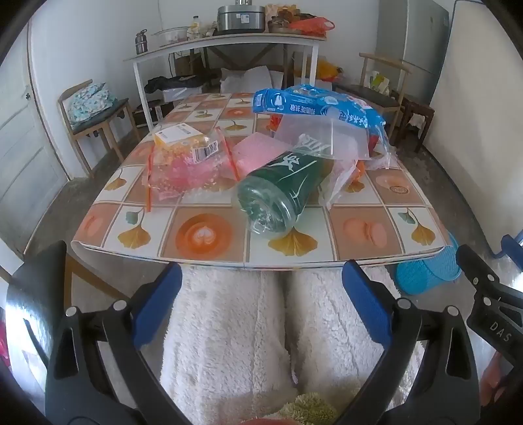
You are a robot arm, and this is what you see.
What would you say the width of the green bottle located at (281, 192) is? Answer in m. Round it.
0.06
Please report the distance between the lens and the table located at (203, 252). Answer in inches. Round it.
8
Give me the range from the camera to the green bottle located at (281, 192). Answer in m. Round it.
0.18
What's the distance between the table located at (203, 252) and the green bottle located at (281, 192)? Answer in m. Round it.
0.11
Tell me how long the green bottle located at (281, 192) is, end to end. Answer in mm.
100
